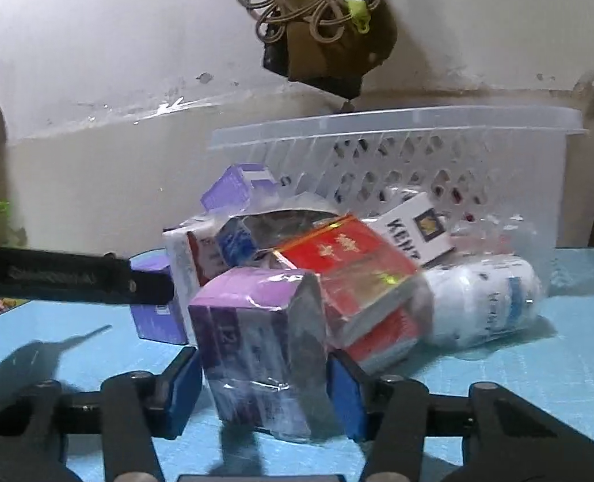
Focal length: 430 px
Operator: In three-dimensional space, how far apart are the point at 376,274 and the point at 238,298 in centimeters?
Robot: 7.6 cm.
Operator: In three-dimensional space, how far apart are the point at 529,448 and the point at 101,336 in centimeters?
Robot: 27.9 cm.
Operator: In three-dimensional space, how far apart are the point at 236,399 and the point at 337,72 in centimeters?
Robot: 79.3 cm.
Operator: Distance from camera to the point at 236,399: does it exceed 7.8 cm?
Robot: Yep.
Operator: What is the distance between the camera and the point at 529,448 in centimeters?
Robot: 6.0 cm.
